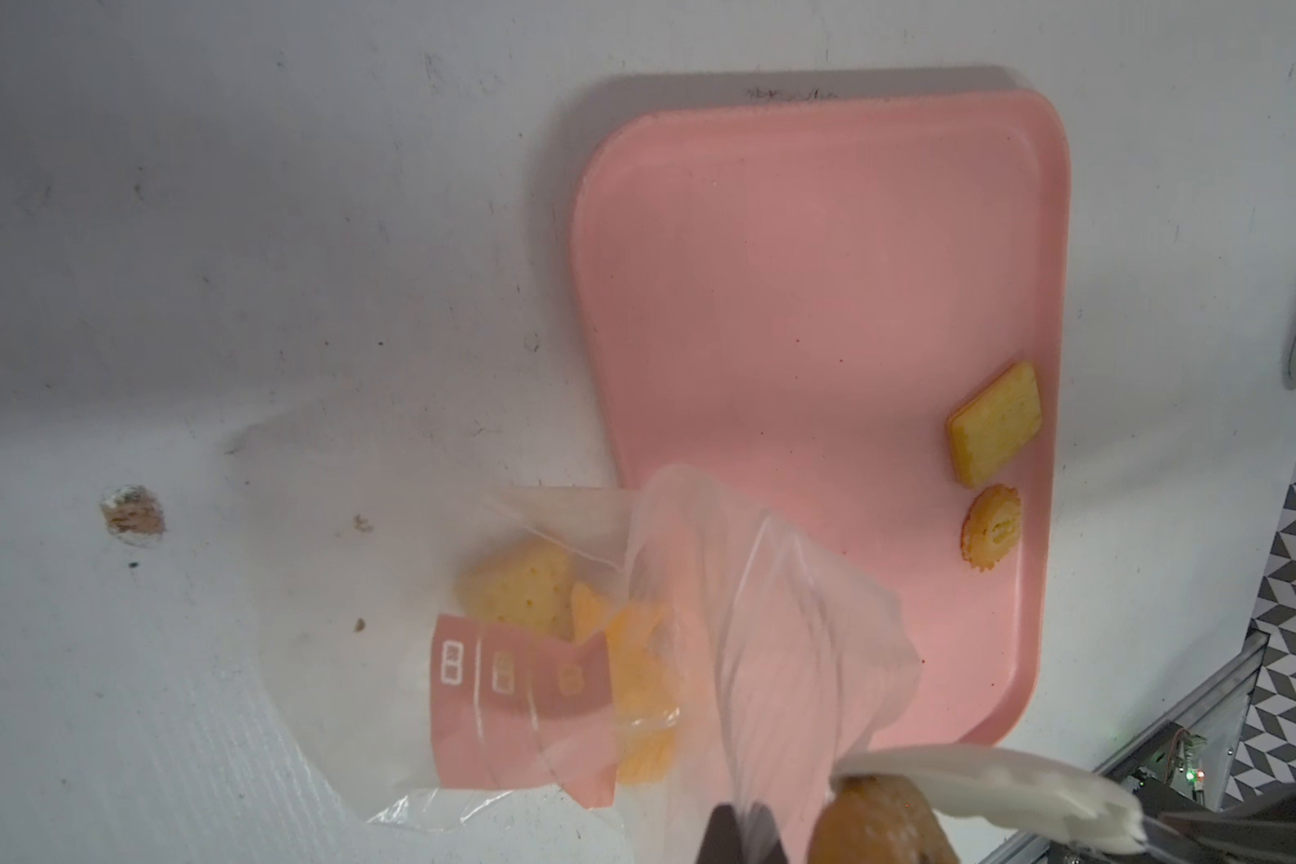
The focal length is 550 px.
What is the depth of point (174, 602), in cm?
13.5
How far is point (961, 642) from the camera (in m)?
0.304
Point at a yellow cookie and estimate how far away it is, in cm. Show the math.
Location: (518, 587)
Opposite edges: (466, 570), (571, 591)
Apparent span = sqrt((571 - 466)**2 + (591 - 570)**2) = 107 px
True span ~ 3.2 cm
Distance = focal length * true span / apparent span = 550 * 3.2 / 107 = 16.4 cm
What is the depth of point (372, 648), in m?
0.160
